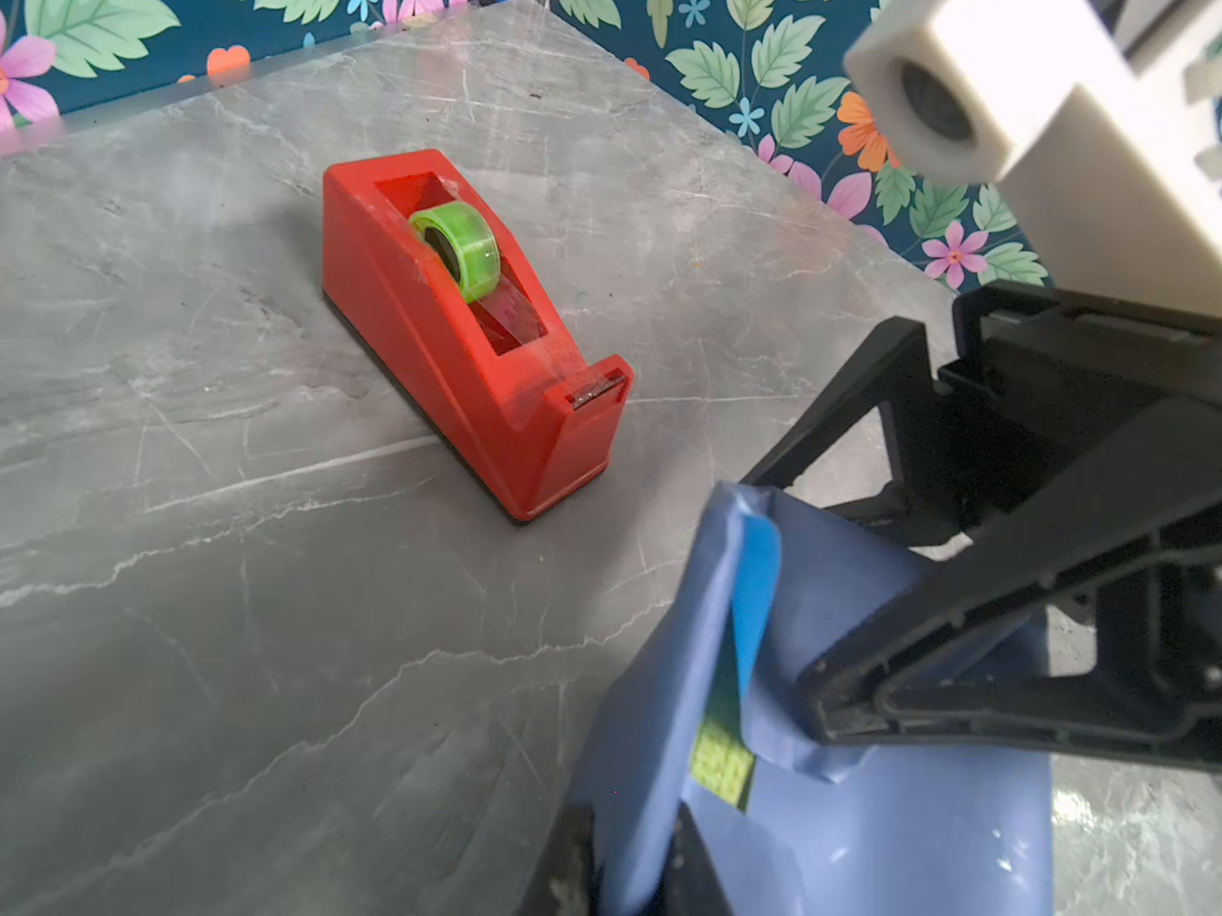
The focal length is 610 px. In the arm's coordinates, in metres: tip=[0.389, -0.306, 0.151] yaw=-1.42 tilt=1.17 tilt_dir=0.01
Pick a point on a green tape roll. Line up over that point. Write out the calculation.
Green tape roll: pixel (457, 249)
Going straight down, the gripper lands at: (623, 840)
Offset right in the picture ≈ -0.054 m
Offset up in the picture ≈ 0.205 m
Picture right, in the arm's axes = (cos(yaw), sin(yaw)) = (cos(-1.42), sin(-1.42)) = (0.150, -0.989)
Picture up, in the arm's axes = (-sin(yaw), cos(yaw)) = (0.989, 0.150)
Move = offset right × picture right + offset up × picture up = -0.054 × (0.150, -0.989) + 0.205 × (0.989, 0.150) = (0.195, 0.084) m
Target = tip + move = (0.389, -0.306) + (0.195, 0.084) = (0.584, -0.222) m
Distance to move = √(0.195² + 0.084²) = 0.212 m
Already lined up (within 0.02 m)? 0.212 ≥ 0.02, so no
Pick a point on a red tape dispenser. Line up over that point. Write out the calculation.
Red tape dispenser: pixel (452, 335)
Going straight down, the gripper lands at: (623, 840)
Offset right in the picture ≈ -0.048 m
Offset up in the picture ≈ 0.180 m
Picture right, in the arm's axes = (cos(yaw), sin(yaw)) = (cos(-1.42), sin(-1.42)) = (0.150, -0.989)
Picture up, in the arm's axes = (-sin(yaw), cos(yaw)) = (0.989, 0.150)
Move = offset right × picture right + offset up × picture up = -0.048 × (0.150, -0.989) + 0.180 × (0.989, 0.150) = (0.171, 0.074) m
Target = tip + move = (0.389, -0.306) + (0.171, 0.074) = (0.560, -0.232) m
Distance to move = √(0.171² + 0.074²) = 0.186 m
Already lined up (within 0.02 m)? 0.186 ≥ 0.02, so no
